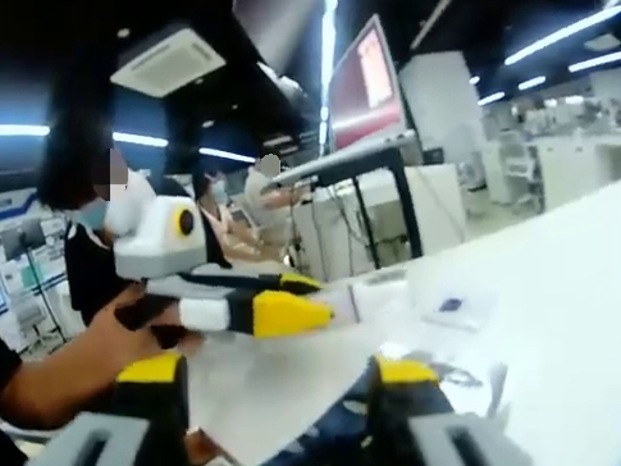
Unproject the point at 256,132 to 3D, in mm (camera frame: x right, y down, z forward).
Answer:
(-1086, -2124, 5289)

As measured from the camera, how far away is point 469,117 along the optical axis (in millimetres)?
3617

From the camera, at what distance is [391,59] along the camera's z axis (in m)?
0.398

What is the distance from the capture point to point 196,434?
0.489ft

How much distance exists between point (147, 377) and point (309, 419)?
125mm

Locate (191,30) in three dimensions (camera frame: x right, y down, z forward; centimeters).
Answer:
(-96.5, -180.7, 167.9)

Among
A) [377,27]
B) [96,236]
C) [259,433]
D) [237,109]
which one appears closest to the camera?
[259,433]

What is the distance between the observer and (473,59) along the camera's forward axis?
3495 millimetres

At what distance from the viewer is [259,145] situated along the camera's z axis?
536.5 centimetres

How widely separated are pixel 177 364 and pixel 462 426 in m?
0.102

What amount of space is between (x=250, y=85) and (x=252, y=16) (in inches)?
136.53

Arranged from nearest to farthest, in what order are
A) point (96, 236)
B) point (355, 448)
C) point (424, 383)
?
point (424, 383) < point (355, 448) < point (96, 236)

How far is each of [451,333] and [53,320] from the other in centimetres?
385.1

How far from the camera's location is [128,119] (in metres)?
3.007

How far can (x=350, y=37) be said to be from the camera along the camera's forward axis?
3002 mm

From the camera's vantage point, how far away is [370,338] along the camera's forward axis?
234mm

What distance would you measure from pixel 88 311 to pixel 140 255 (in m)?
0.641

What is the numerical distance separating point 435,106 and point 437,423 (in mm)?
4749

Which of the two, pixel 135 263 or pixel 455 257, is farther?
pixel 455 257

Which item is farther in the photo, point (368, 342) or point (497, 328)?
point (368, 342)

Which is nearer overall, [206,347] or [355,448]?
[355,448]

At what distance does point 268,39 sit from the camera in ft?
2.221

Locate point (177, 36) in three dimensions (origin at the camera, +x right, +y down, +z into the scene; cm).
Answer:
(-109.2, -175.8, 167.0)
